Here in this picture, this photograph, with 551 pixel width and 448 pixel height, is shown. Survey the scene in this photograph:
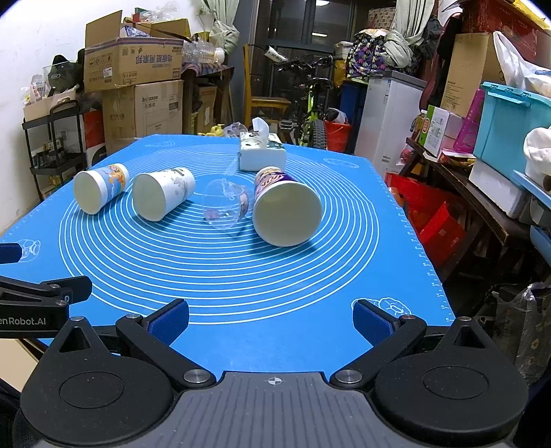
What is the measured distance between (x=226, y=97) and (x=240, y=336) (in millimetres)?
2136

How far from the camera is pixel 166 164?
505 millimetres

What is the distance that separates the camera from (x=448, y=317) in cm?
24.0

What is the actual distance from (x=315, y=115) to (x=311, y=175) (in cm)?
81.6

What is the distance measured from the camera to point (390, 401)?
44 mm

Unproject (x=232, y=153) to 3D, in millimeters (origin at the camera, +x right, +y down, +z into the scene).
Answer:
(-99, -212, 587)

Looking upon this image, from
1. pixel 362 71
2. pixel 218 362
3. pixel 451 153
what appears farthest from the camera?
pixel 362 71

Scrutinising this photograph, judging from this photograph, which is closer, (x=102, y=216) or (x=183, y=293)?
(x=183, y=293)

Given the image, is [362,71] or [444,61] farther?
[362,71]

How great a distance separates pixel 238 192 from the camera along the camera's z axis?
16.63 inches

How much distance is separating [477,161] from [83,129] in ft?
5.409

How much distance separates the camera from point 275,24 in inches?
93.06

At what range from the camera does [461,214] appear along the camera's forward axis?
83.7 cm

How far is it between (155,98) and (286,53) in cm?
235.0

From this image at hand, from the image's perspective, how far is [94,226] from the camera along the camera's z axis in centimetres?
30.8

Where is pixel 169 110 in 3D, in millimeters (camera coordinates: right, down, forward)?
(-546, -690, 1144)

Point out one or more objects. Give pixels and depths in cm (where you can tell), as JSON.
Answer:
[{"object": "purple printed paper cup", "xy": [283, 206], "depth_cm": 28.9}, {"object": "clear plastic cup", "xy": [226, 203]}, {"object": "teal bin", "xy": [513, 127]}, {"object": "white paper cup", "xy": [161, 192], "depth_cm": 30.2}, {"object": "blue-and-orange paper cup", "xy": [100, 187], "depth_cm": 31.1}, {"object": "white tissue box", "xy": [261, 151], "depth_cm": 47.7}]

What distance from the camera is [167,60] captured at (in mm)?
960
